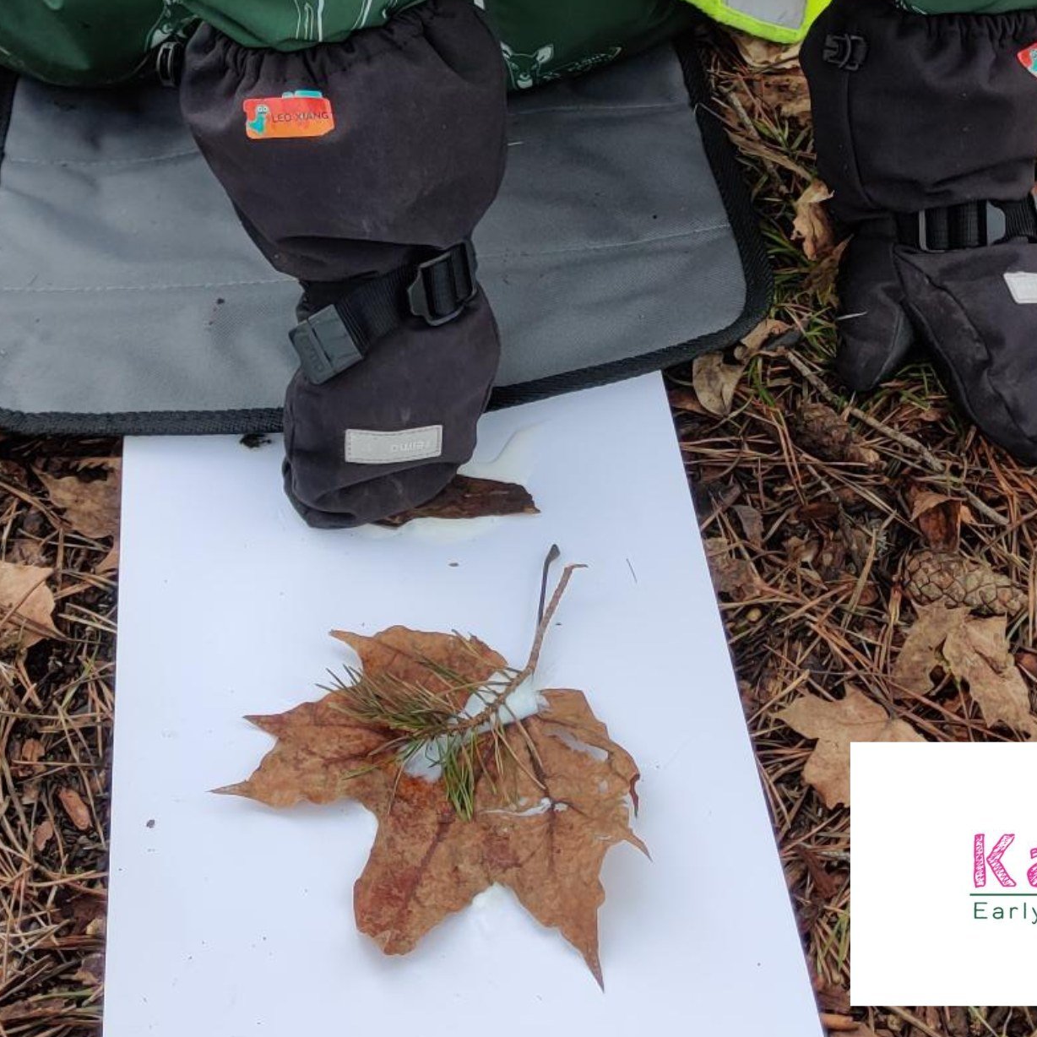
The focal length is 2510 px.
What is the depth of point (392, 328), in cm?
92.2
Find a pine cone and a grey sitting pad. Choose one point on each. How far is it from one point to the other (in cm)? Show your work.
Pine cone: pixel (958, 583), depth ≈ 95.9 cm
Grey sitting pad: pixel (213, 317), depth ≈ 103.0 cm
Gap in the image plane ≈ 30.8 cm
Depth gap = 103.0 - 95.9 = 7.1 cm
Distance = √(gap in the image plane² + depth gap²) = √(30.8² + 7.1²) = 31.6 cm
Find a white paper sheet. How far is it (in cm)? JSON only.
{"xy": [296, 870], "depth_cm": 87.9}
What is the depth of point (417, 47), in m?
0.876
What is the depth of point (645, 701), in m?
0.923
